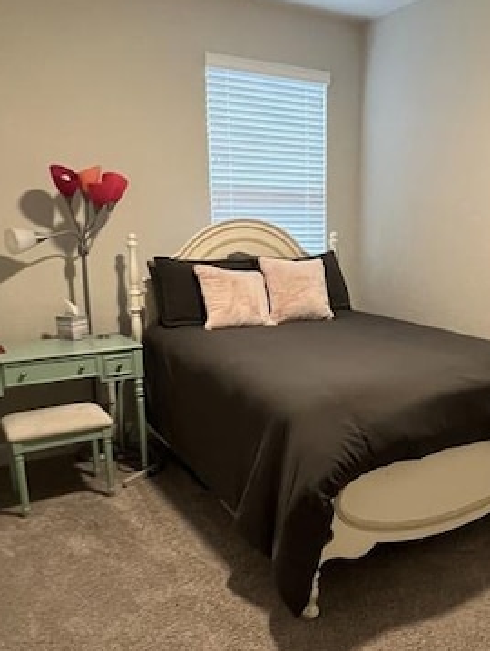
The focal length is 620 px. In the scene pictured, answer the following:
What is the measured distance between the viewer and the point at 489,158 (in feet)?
10.6

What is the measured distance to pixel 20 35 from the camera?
336 cm

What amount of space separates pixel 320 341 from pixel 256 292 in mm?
640

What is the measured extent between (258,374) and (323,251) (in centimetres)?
198

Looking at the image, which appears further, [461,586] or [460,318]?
[460,318]

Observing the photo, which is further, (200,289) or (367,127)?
(367,127)

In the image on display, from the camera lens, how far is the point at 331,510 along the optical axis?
6.09ft

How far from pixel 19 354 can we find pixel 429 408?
198 cm

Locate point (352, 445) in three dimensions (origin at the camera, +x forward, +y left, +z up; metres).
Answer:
(1.91, -0.35, -0.39)

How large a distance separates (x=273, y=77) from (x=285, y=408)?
259cm

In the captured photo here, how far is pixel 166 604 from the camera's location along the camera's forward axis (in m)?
2.15

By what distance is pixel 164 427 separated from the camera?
10.7ft

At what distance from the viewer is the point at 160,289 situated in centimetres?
343

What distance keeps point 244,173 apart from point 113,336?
4.33 feet

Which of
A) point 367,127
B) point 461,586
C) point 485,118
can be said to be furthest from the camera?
point 367,127

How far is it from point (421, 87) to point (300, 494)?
277 cm

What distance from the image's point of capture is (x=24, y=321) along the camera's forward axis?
139 inches

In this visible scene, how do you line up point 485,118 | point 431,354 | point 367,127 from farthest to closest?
point 367,127 → point 485,118 → point 431,354

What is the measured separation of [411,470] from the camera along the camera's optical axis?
208cm

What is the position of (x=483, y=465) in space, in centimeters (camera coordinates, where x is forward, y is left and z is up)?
(223, -93, -54)

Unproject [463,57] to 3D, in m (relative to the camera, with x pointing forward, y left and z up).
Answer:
(3.34, -1.21, 1.45)

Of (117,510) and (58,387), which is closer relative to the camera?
(117,510)

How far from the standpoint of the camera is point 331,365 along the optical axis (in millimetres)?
2450
